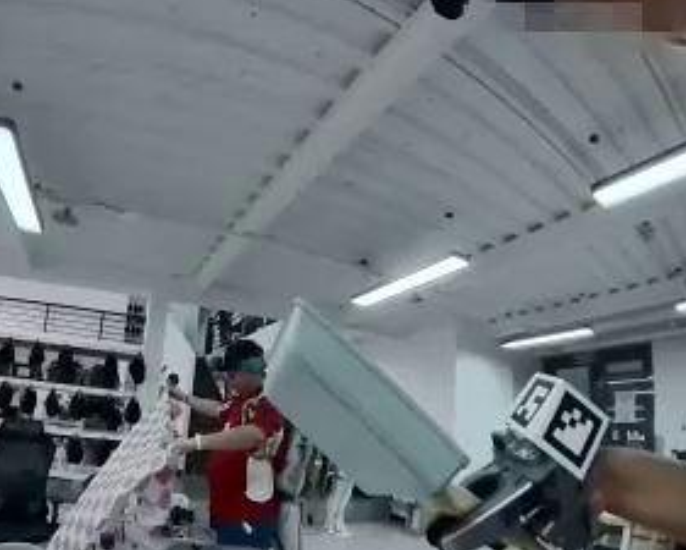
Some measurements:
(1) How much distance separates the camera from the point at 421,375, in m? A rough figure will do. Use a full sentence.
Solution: In camera coordinates, the point at 421,375 has a depth of 5.2 metres.
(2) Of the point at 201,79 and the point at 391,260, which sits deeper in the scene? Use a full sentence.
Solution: Of the point at 201,79 and the point at 391,260, the one farther from the camera is the point at 391,260.
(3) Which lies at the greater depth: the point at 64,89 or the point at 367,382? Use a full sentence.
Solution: Of the point at 64,89 and the point at 367,382, the one farther from the camera is the point at 64,89.
